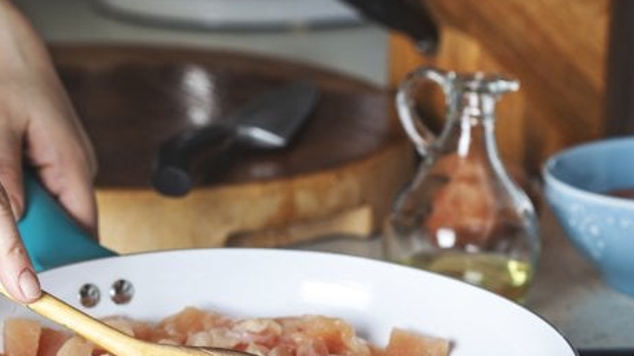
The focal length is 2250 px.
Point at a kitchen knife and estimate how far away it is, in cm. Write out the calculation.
Location: (232, 137)
Edges: (151, 181), (318, 91)
Size in pixels = √((318 − 151)² + (181 − 91)²) = 190 px
Real size ≈ 11.2 cm
Distance from the camera = focal length × real size ÷ size in pixels = 2250 × 11.2 ÷ 190 = 132.6 cm
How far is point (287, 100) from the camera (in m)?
1.399
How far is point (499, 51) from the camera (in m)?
1.396
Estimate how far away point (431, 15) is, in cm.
145.0
